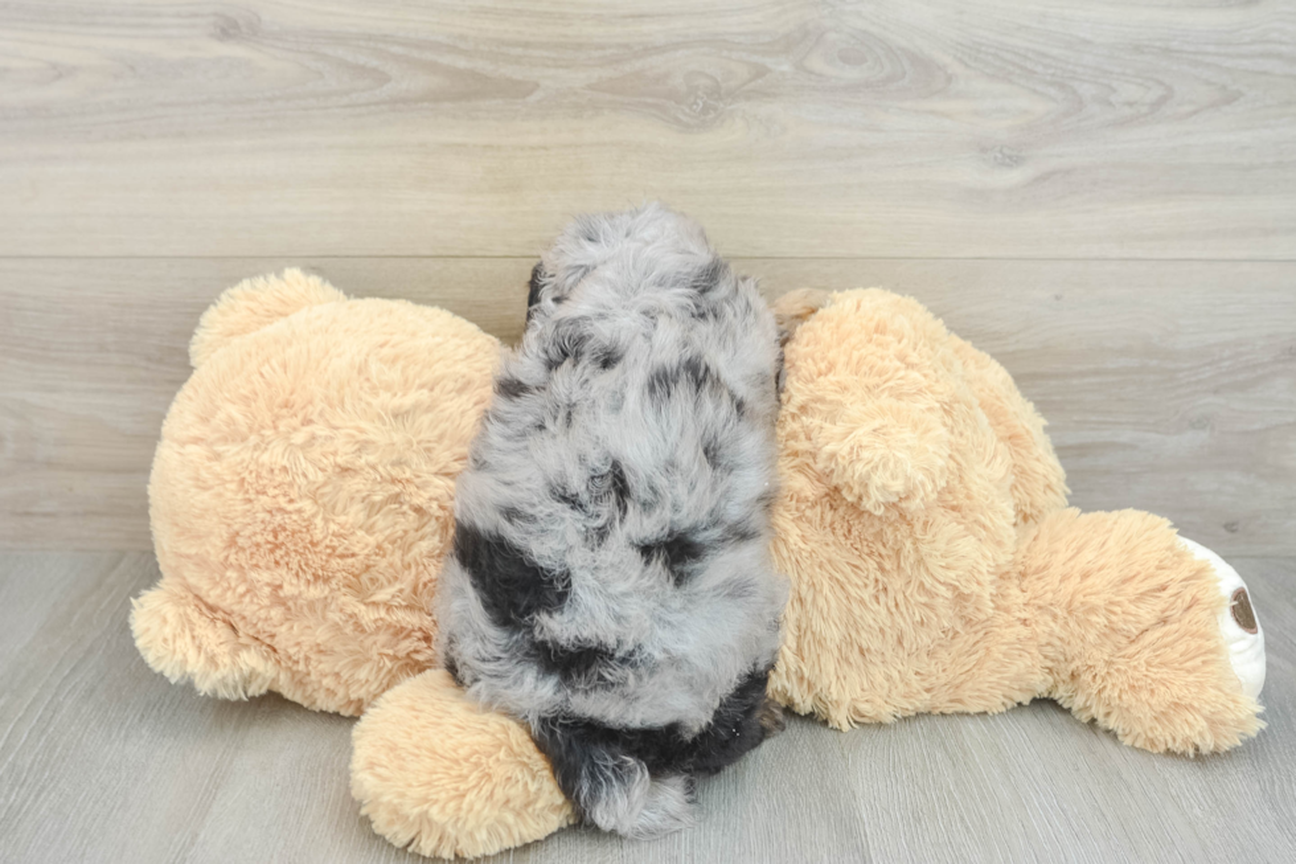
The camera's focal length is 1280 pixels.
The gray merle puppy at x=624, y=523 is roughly 151 mm across.
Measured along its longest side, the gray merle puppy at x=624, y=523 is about 299 mm.
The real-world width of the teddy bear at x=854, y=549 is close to 294 mm.
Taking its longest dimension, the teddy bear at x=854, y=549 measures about 580 mm.
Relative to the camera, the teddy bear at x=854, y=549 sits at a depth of 678 mm.
